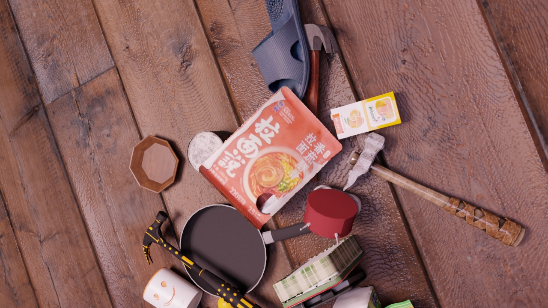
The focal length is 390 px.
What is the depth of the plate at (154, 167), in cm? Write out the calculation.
Opposite edges: (154, 136), (155, 192)
Real span across the line of sight ≈ 12.9 cm
Apparent span = √((155 - 154)² + (192 - 136)²) = 56 px
Distance from the camera = focal length · real span / apparent span = 390 · 12.9 / 56 = 89.8 cm
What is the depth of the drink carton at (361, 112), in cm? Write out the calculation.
Opposite edges: (333, 123), (397, 106)
Real span across the line of sight ≈ 12.3 cm
Apparent span = √((397 - 333)² + (123 - 106)²) = 66 px
Distance from the camera = focal length · real span / apparent span = 390 · 12.3 / 66 = 72.7 cm
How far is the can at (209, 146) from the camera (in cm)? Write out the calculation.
Opposite edges: (229, 131), (195, 170)
Real span across the line of sight ≈ 10.8 cm
Apparent span = √((229 - 195)² + (170 - 131)²) = 52 px
Distance from the camera = focal length · real span / apparent span = 390 · 10.8 / 52 = 81.0 cm
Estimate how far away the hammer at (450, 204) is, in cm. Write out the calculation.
Opposite edges: (350, 169), (525, 229)
Real span across the line of sight ≈ 33.1 cm
Apparent span = √((525 - 350)² + (229 - 169)²) = 185 px
Distance from the camera = focal length · real span / apparent span = 390 · 33.1 / 185 = 69.8 cm
